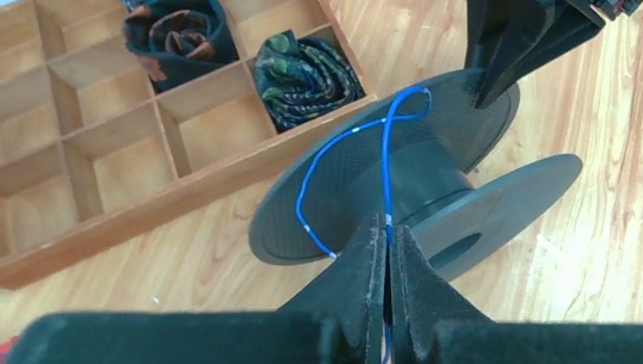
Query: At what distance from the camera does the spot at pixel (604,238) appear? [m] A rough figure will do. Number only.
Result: 0.39
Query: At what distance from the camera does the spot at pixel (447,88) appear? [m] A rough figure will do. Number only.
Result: 0.26
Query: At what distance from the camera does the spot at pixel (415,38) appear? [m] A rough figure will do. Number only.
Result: 0.49
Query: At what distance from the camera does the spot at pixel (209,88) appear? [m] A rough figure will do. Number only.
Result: 0.47
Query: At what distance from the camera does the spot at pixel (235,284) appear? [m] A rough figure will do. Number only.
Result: 0.44
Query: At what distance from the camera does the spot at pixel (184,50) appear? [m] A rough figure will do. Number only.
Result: 0.48
